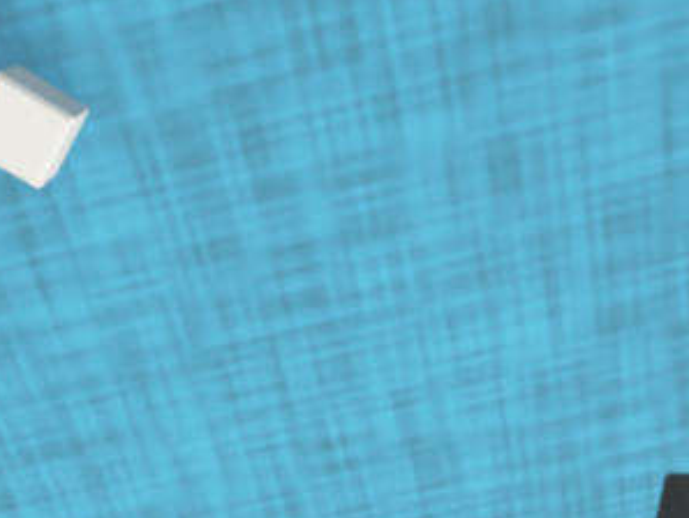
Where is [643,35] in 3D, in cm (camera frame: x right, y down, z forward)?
(7.5, -5.6, 21.0)

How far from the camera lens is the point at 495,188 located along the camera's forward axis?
0.22 metres

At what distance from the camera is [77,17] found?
19.4 cm

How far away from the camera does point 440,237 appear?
221 mm

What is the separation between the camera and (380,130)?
0.689 ft

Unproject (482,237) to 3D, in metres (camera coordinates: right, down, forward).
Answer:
(0.038, -0.006, 0.222)

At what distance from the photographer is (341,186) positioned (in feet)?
0.70

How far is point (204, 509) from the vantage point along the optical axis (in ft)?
0.79

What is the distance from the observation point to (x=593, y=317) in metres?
0.23

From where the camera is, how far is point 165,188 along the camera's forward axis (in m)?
0.21
